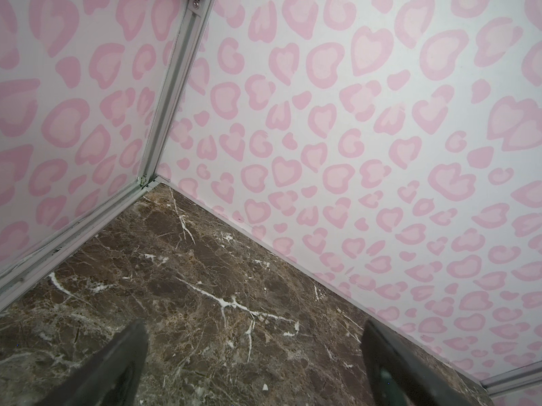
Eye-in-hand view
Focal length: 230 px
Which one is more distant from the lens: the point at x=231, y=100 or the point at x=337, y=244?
point at x=337, y=244
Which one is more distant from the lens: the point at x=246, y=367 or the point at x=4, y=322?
point at x=246, y=367
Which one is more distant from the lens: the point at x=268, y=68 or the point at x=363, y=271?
point at x=363, y=271
